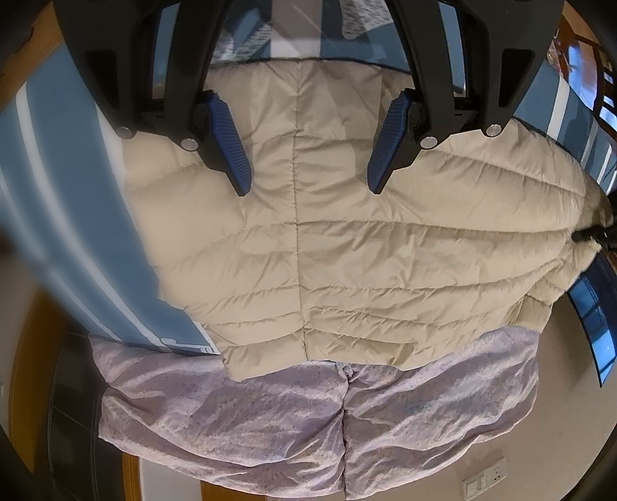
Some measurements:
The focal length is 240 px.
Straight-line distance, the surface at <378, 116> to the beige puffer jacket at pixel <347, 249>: eight centimetres.
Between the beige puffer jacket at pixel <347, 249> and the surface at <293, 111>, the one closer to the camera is the surface at <293, 111>.
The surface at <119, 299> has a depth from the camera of twenty-six centimetres.
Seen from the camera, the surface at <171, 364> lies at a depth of thirty-six centimetres.
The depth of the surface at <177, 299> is fifteen centimetres.
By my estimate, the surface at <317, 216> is thirteen centimetres from the camera.
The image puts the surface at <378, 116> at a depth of ten centimetres.
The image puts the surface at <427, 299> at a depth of sixteen centimetres.
